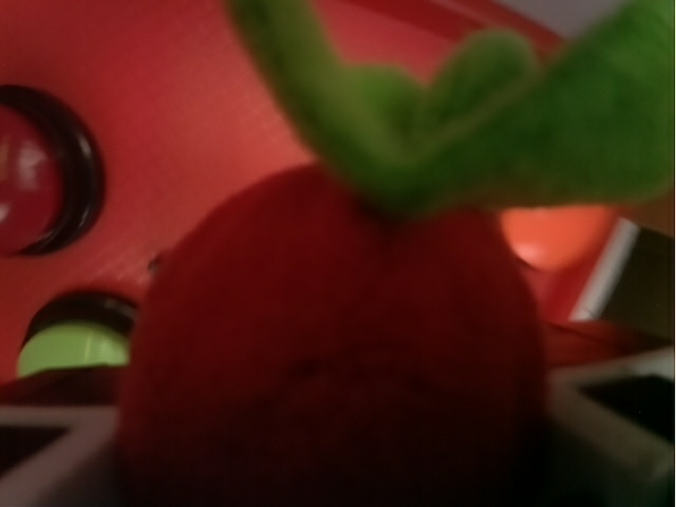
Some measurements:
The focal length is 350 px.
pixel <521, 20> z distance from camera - 6.2 in
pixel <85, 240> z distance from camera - 6.9 in
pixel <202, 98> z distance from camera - 6.2 in
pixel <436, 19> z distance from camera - 6.1 in
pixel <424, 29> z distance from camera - 6.2 in
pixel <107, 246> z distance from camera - 7.0 in
